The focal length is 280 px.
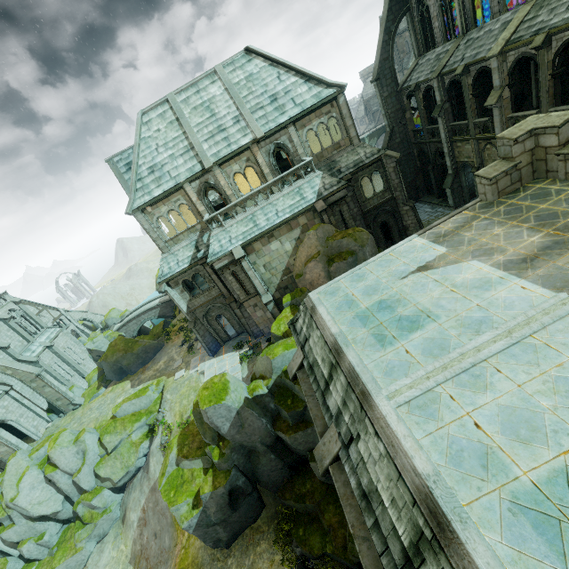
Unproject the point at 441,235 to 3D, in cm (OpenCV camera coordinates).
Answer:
(525, -165, 952)

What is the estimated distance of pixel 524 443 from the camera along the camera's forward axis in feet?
13.9

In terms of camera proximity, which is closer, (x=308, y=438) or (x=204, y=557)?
(x=308, y=438)

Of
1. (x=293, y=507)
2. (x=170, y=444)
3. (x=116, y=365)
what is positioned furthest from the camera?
(x=116, y=365)

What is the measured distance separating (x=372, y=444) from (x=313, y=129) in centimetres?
2243

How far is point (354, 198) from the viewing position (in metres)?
22.1

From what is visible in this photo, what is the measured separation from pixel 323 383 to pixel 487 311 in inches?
181

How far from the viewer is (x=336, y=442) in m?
7.15

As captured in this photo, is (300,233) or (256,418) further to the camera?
(300,233)

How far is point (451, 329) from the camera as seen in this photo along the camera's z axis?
21.1 ft

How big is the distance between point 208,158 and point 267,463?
2078cm

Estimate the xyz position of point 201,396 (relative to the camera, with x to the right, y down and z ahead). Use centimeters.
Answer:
(-435, 583, 1488)

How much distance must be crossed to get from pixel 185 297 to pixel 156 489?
591 inches

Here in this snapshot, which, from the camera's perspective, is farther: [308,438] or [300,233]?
[300,233]

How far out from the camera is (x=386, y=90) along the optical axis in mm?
28922

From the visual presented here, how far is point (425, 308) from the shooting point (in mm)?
7262

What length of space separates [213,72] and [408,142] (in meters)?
21.3

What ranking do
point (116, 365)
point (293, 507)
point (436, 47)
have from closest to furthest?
point (293, 507), point (436, 47), point (116, 365)

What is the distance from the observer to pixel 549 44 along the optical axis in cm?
1625

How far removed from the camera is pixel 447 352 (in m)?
6.01

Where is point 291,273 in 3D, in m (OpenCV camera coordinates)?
(0.54, -0.91, 23.17)

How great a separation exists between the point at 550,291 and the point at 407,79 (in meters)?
31.4

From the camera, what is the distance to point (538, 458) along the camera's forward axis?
13.3ft
